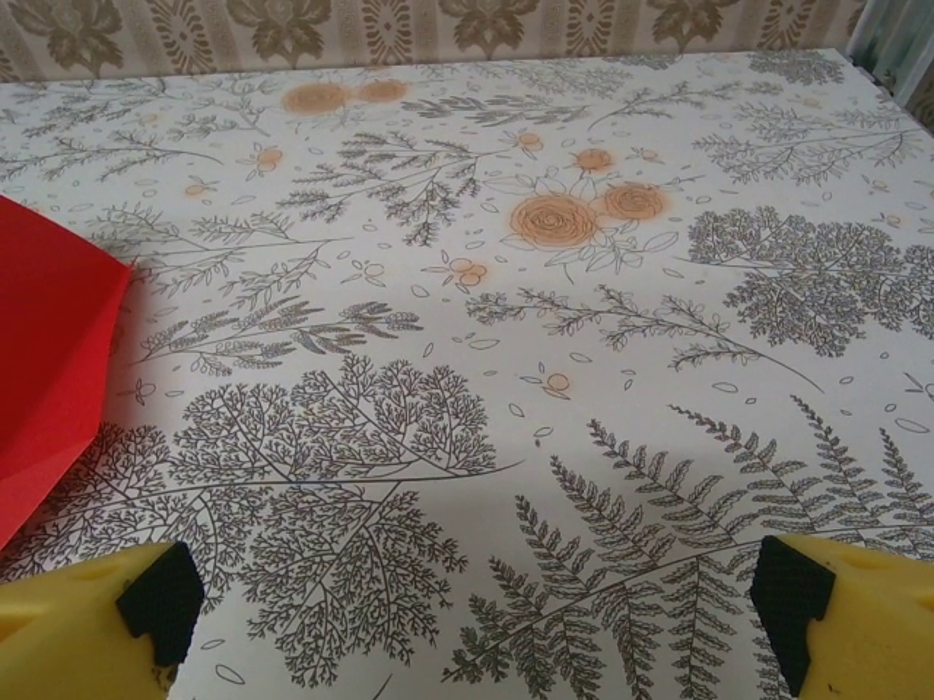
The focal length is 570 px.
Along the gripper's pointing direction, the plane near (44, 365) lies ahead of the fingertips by 0.112 m.
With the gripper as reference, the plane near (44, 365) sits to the left.
